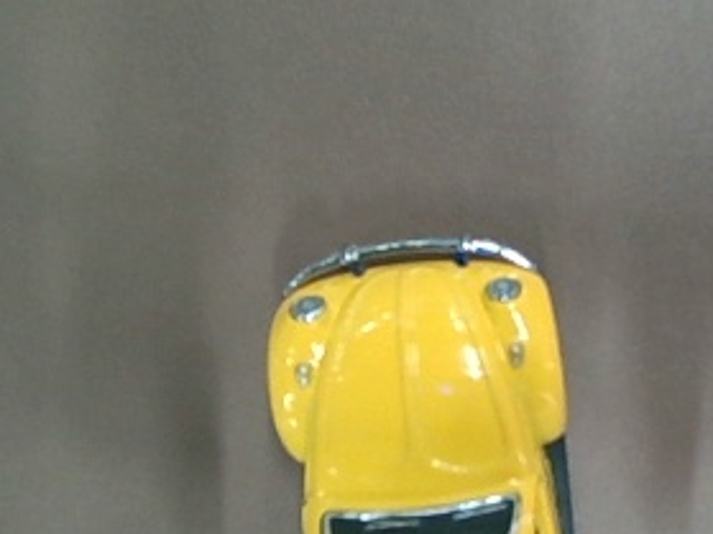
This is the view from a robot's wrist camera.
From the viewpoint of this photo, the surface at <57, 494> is 18 cm away.
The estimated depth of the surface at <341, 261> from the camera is 16 cm.
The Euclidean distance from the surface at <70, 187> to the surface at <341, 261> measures 5 cm.
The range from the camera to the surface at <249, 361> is 18 cm.
